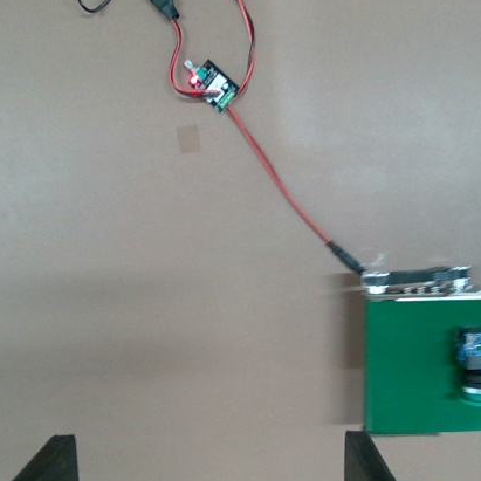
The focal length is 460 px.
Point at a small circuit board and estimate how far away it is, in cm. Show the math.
Position in the image: (208, 78)
Endpoints: (187, 60), (230, 102)
Size in pixels = √((230 − 187)² + (102 − 60)²) = 60 px
Physical size ≈ 6.6 cm
Distance from the camera = focal length × physical size ÷ size in pixels = 460 × 6.6 ÷ 60 = 50.6 cm
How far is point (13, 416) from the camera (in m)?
0.57
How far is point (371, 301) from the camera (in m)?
0.47
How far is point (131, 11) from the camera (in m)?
0.49
